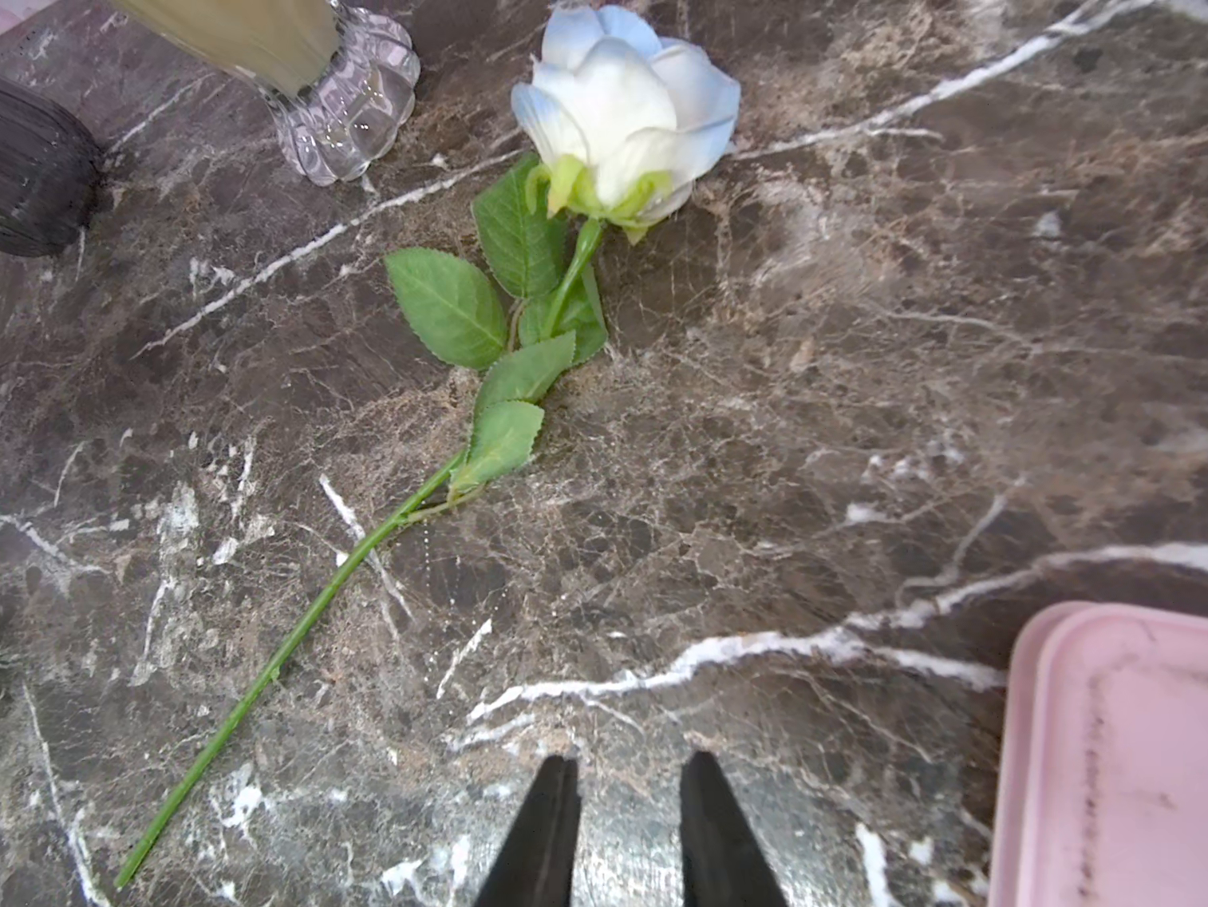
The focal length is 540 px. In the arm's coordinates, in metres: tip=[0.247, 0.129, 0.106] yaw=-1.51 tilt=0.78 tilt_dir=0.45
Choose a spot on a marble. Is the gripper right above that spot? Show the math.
Marble: pixel (994, 367)
Where the gripper would land: (720, 709)
Error right in the image ≈ 0.093 m
Error up in the image ≈ 0.103 m
Image right, in the arm's axes = (cos(yaw), sin(yaw)) = (cos(-1.51), sin(-1.51)) = (0.061, -0.998)
Image up, in the arm's axes = (-sin(yaw), cos(yaw)) = (0.998, 0.061)
Move = error right × image right + error up × image up = 0.093 × (0.061, -0.998) + 0.103 × (0.998, 0.061) = (0.108, -0.087) m
Goal = tip + move = (0.247, 0.129) + (0.108, -0.087) = (0.355, 0.042) m
Length of the move = √(0.108² + (-0.087)²) = 0.139 m
Lined up (within 0.02 m)? 0.139 ≥ 0.02, so no
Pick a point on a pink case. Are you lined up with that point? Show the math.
Pink case: pixel (1196, 783)
Where the gripper would land: (720, 709)
Error right in the image ≈ 0.111 m
Error up in the image ≈ -0.005 m
Image right, in the arm's axes = (cos(yaw), sin(yaw)) = (cos(-1.51), sin(-1.51)) = (0.061, -0.998)
Image up, in the arm's axes = (-sin(yaw), cos(yaw)) = (0.998, 0.061)
Move = error right × image right + error up × image up = 0.111 × (0.061, -0.998) + (-0.005) × (0.998, 0.061) = (0.002, -0.111) m
Goal = tip + move = (0.247, 0.129) + (0.002, -0.111) = (0.249, 0.018) m
Length of the move = √(0.002² + (-0.111)²) = 0.111 m
Lined up (within 0.02 m)? 0.111 ≥ 0.02, so no
